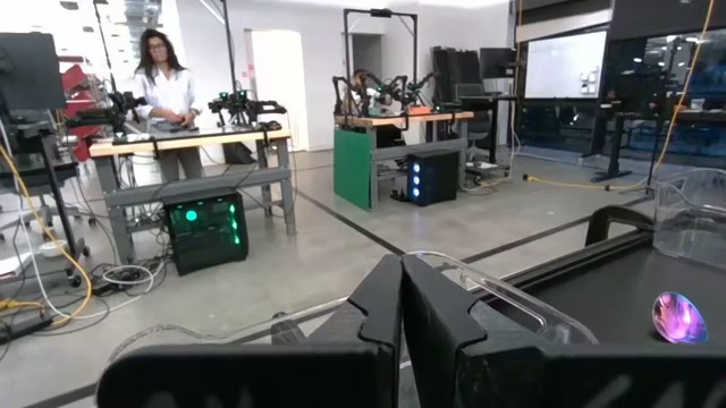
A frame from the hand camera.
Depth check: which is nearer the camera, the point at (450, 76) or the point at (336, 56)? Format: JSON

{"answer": "point at (450, 76)"}

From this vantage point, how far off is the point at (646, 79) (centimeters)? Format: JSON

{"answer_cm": 319}

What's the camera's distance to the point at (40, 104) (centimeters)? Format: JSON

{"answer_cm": 192}

